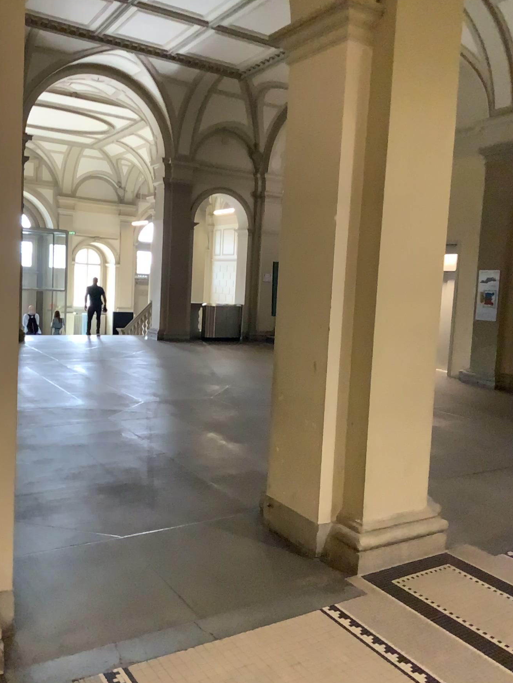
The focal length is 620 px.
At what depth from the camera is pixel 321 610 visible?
10.2ft

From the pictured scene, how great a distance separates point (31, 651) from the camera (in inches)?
105

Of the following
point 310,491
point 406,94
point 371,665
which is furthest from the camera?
point 310,491

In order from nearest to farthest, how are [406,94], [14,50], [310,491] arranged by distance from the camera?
[14,50], [406,94], [310,491]

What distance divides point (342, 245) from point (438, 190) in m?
0.69

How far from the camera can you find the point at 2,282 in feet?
8.67

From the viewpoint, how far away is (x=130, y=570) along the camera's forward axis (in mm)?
3463

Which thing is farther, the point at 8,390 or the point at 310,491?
the point at 310,491

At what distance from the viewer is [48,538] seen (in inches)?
149

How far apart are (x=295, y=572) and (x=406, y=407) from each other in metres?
1.16

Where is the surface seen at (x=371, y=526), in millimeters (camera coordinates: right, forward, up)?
(681, 3691, -1098)

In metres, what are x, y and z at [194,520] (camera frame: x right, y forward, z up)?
(-0.42, 4.21, -1.22)

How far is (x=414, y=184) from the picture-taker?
11.9 feet

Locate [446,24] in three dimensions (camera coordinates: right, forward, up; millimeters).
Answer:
(1117, 3588, 1861)

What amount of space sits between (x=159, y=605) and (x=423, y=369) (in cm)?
199

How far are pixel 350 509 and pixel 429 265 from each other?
5.09 feet

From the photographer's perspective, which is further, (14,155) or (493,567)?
(493,567)

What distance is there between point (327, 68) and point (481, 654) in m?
3.20

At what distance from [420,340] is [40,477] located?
10.1ft

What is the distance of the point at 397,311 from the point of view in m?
3.63

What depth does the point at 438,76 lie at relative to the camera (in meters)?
3.62

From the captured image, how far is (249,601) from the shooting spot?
10.4ft

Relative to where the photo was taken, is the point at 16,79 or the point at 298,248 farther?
the point at 298,248
